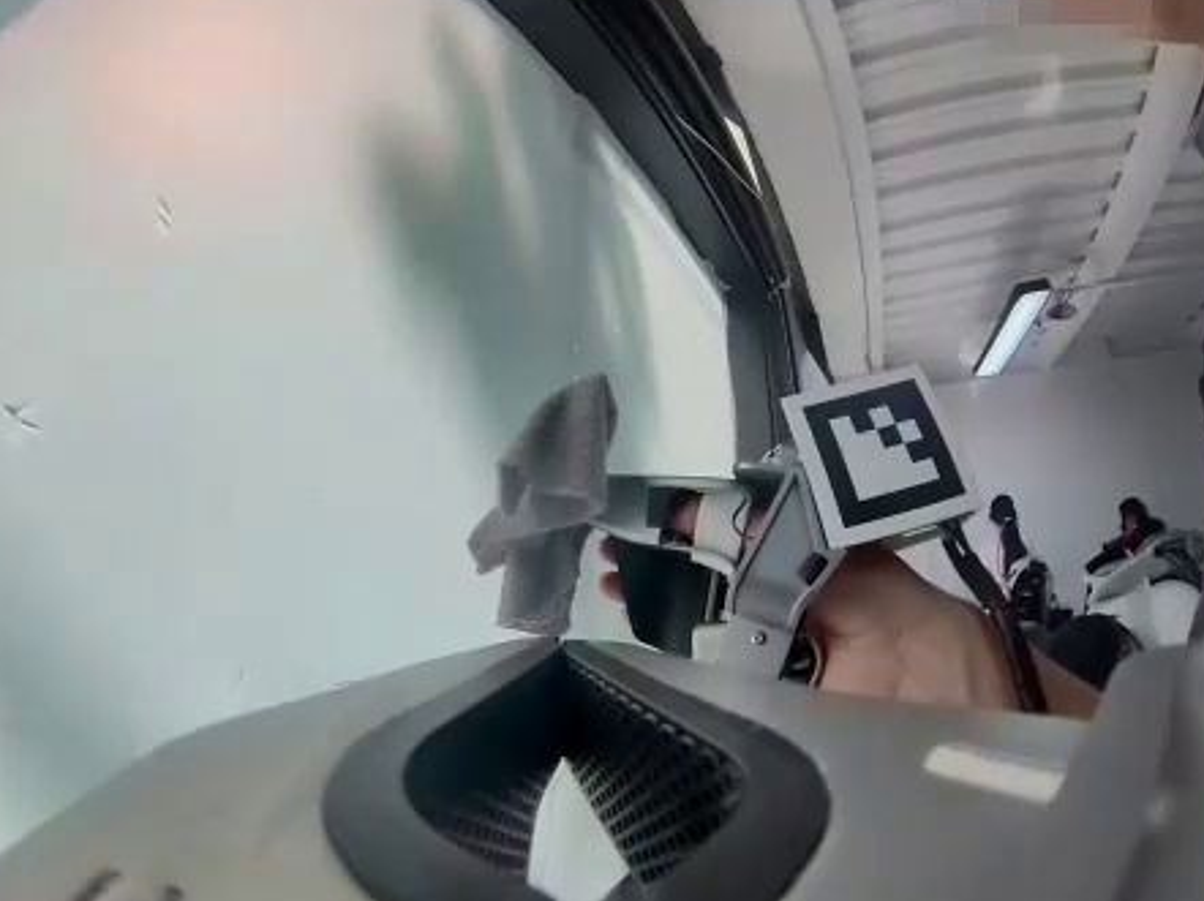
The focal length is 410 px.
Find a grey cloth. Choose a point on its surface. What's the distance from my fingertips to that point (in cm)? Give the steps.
Where the fingertips would meet: at (576, 628), depth ≈ 11.0 cm
Grey cloth: at (559, 464), depth ≈ 17.6 cm
Ahead = object depth - fingertip depth = 17.6 - 11.0 = 6.6 cm
Right of the fingertips ≈ -0.3 cm
Down from the fingertips ≈ -4.3 cm
Total distance = √(ahead² + right² + down²) = √(6.6² + (-0.3)² + (-4.3)²) = 7.9 cm
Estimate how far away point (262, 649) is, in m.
0.118
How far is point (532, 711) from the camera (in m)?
0.086
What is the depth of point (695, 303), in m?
0.532
